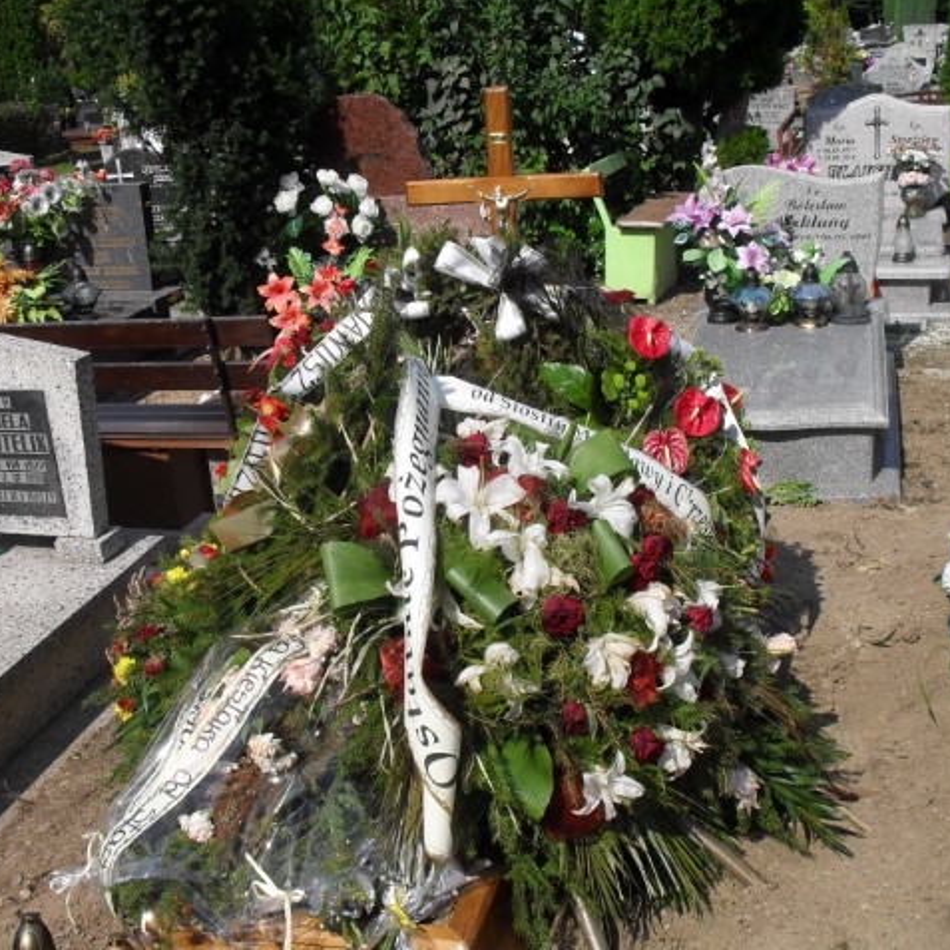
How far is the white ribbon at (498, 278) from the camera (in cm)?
340.0
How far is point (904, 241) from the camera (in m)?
7.04
